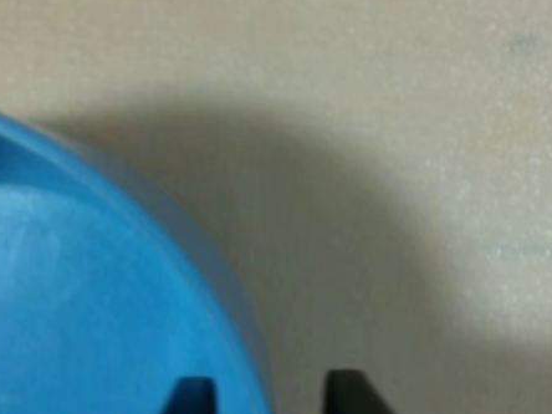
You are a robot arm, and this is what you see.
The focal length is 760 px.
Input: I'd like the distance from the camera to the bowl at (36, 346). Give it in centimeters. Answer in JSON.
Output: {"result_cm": 14.3}
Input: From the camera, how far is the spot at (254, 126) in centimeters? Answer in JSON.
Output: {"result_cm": 14.3}
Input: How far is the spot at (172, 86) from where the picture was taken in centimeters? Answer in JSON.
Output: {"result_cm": 14.3}
